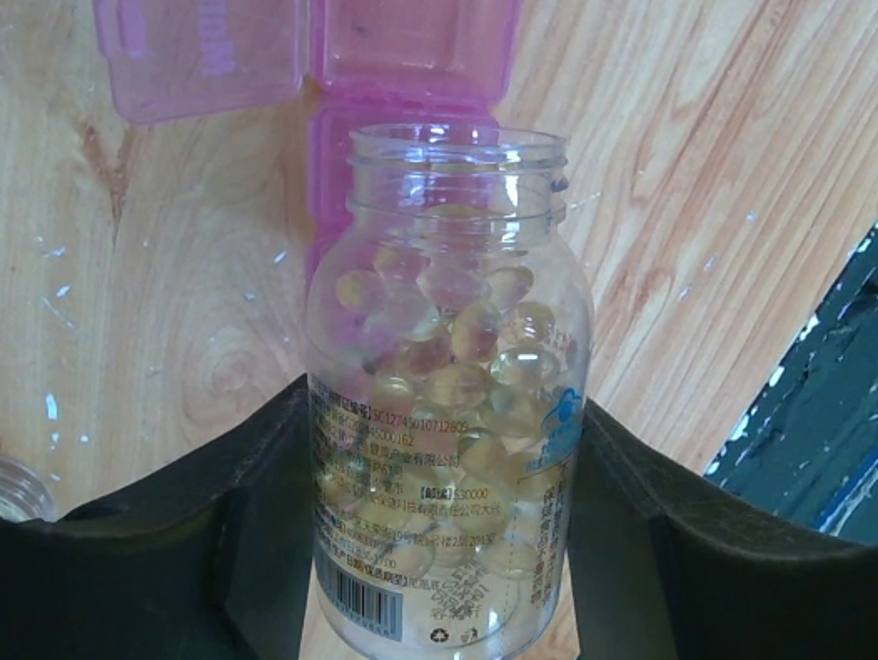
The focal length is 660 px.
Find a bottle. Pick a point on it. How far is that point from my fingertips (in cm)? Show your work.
Where the fingertips would meet: pixel (444, 393), depth ≈ 14.9 cm
Bottle: pixel (449, 306), depth ≈ 10.2 cm
Forward = object depth - fingertip depth = 10.2 - 14.9 = -4.7 cm
Right of the fingertips ≈ 0.1 cm
Down from the fingertips ≈ -1.9 cm
Total distance = √(forward² + right² + down²) = √((-4.7)² + 0.1² + (-1.9)²) = 5.1 cm
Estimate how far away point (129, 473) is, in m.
0.196
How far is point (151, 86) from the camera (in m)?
0.099
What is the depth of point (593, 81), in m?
0.155
